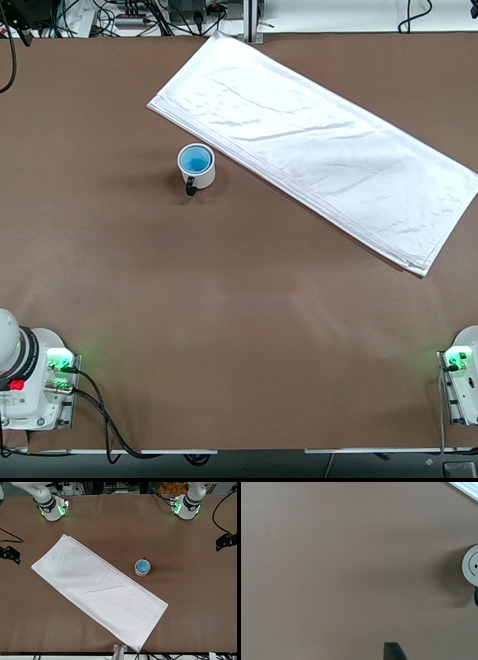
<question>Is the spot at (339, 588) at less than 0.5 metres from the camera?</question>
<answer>No</answer>
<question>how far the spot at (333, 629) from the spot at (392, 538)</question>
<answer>0.237 metres</answer>
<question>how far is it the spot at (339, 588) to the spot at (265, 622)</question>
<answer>0.181 metres</answer>
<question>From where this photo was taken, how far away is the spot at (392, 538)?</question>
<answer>0.613 metres</answer>
